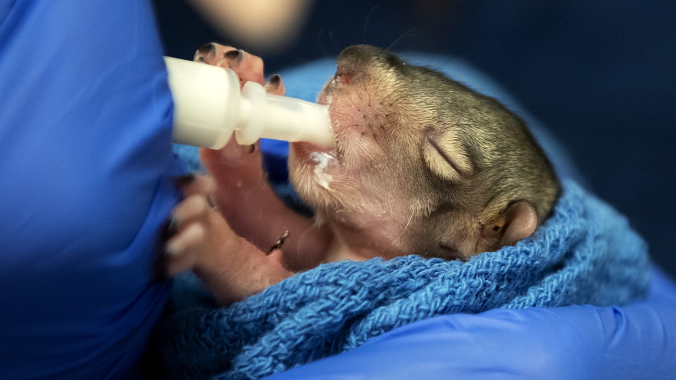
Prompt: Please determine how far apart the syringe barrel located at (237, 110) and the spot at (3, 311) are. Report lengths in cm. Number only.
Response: 4.0

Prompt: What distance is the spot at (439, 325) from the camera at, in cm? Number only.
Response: 11.5

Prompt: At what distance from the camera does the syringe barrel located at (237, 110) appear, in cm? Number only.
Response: 10.7

